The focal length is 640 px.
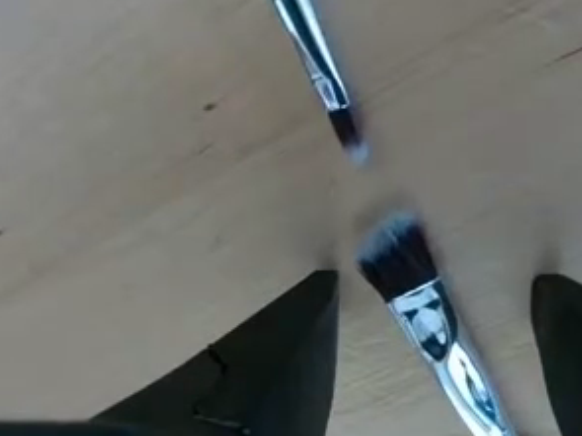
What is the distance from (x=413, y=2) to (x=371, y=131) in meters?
0.018

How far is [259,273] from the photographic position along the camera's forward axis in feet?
0.337

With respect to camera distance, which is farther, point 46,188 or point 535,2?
point 46,188

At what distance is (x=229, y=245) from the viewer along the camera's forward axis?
102mm

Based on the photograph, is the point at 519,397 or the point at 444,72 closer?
the point at 444,72

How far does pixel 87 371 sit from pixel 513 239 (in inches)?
3.02

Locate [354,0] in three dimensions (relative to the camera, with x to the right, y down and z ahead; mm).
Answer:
(8, -28, 82)

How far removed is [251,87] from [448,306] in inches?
1.76

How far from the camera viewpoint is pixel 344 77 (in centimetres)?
8.6

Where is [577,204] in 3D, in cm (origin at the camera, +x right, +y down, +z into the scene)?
(4.1, -0.2, 8.7)

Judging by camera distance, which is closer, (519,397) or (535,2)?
(535,2)

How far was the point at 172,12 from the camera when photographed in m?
0.087

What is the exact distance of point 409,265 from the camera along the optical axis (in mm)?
96

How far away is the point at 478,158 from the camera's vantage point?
0.088 meters

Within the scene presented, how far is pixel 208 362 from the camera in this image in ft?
0.242

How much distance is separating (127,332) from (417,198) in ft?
0.180

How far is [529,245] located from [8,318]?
0.087m

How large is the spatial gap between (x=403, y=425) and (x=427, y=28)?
0.222 feet

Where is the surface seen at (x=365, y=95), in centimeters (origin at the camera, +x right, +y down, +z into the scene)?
(1.0, -1.7, 8.7)

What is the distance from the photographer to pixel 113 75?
93 mm

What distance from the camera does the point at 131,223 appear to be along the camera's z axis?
10.3cm
